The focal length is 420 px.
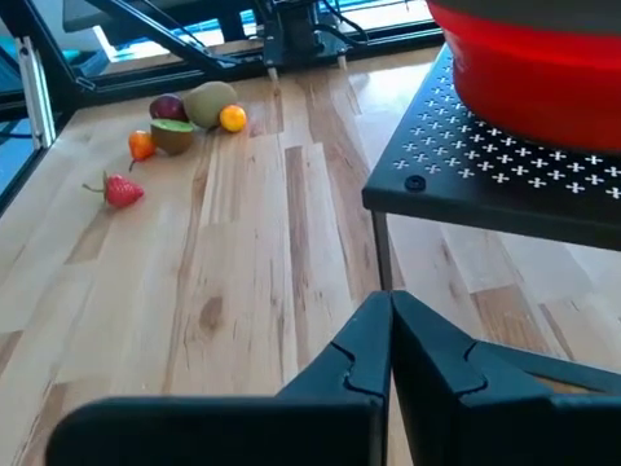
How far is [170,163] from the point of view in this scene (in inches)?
20.28

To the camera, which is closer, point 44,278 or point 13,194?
point 44,278

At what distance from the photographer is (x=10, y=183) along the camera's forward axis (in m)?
0.545

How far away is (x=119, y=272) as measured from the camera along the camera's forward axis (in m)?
0.392

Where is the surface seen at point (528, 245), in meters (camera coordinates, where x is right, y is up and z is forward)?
(0.178, -0.010, 0.324)

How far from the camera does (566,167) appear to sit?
18.3cm

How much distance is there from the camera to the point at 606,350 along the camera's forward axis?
0.822 ft

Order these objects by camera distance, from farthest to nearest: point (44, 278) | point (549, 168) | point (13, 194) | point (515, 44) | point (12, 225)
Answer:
1. point (13, 194)
2. point (12, 225)
3. point (44, 278)
4. point (549, 168)
5. point (515, 44)

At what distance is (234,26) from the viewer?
3.021 ft

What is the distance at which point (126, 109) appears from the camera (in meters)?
0.651

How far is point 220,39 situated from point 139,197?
0.537 meters

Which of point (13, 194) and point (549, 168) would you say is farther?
point (13, 194)

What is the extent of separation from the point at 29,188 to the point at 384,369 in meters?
0.581

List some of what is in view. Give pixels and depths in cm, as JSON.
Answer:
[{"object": "little red strawberry", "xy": [122, 193], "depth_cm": 45.5}, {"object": "black perforated metal stand", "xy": [554, 175], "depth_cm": 18.1}]

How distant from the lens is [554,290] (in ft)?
0.952

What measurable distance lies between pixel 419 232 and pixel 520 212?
18.9 centimetres

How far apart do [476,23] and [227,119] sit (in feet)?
1.364

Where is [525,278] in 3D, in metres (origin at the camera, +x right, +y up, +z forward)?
(0.164, -0.035, 0.302)
